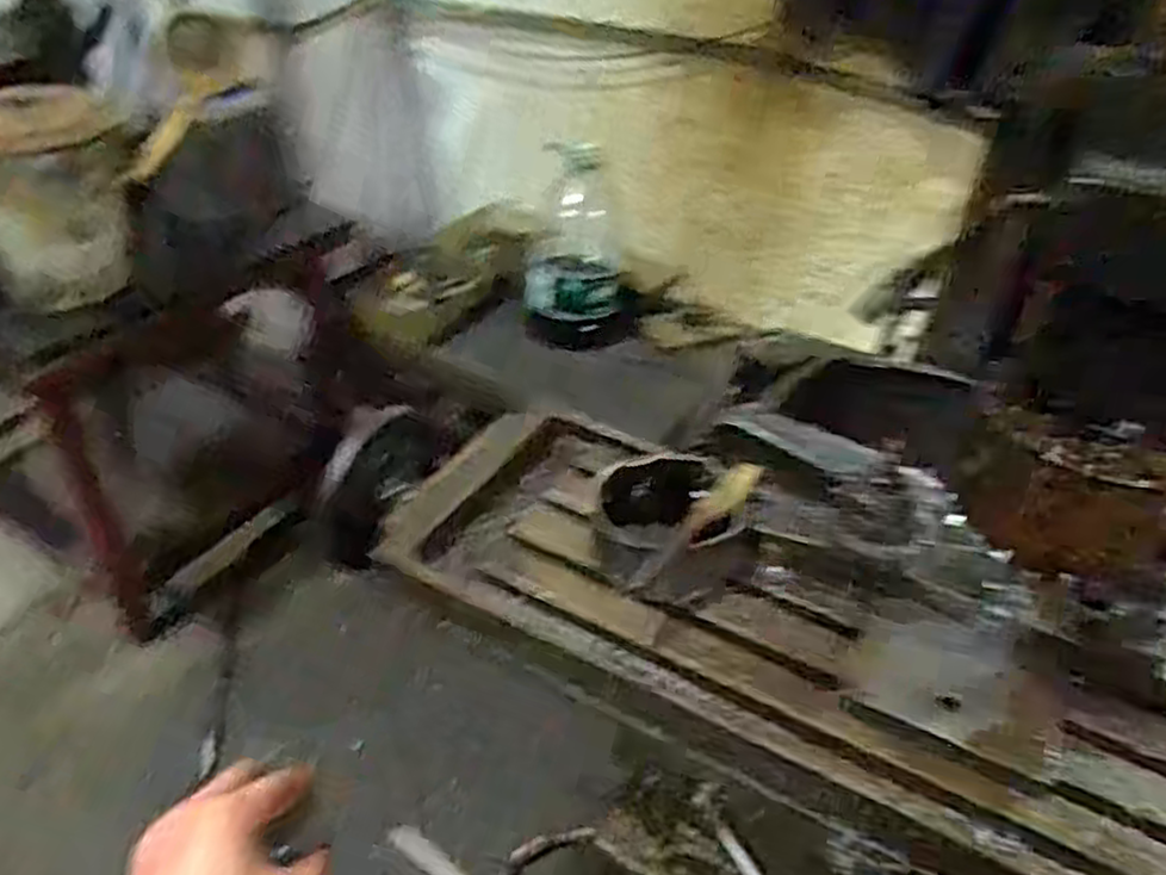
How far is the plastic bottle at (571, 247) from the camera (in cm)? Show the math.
Edge pixels: (588, 143), (567, 349)
Real size ≈ 37.6 cm
Apparent size = √((588 - 567)² + (349 - 143)²) = 207 px
Focal length ≈ 880 px
Distance = focal length · real size / apparent size = 880 · 37.6 / 207 = 159.8 cm
